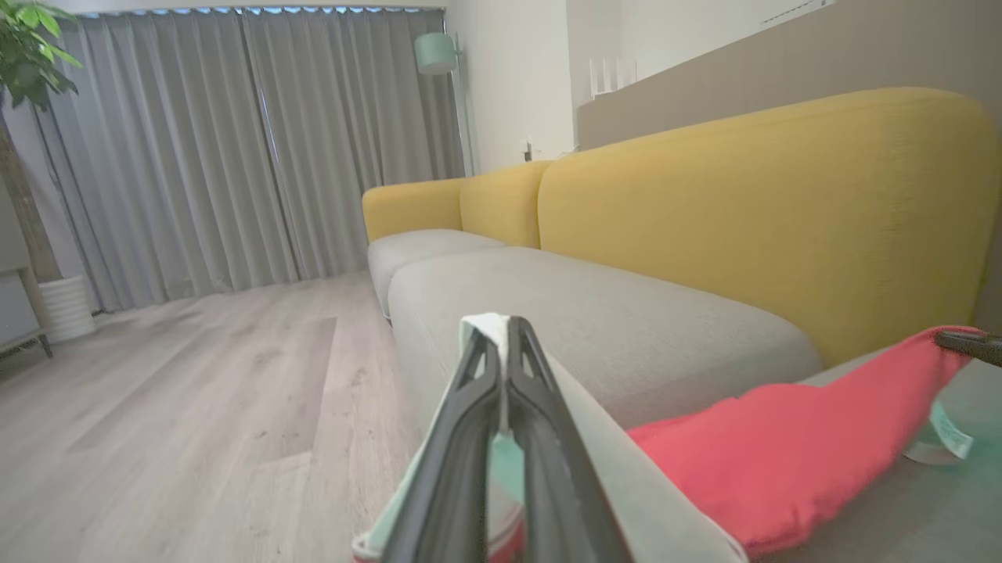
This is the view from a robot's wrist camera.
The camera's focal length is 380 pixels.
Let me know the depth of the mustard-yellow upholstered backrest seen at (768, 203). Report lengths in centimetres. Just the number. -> 63.6
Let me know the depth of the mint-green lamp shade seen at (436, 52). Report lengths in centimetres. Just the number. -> 267.8
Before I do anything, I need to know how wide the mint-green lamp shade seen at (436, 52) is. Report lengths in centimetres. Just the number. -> 31.2
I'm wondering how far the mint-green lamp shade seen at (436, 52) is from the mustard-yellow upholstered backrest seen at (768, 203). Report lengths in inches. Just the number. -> 108.1
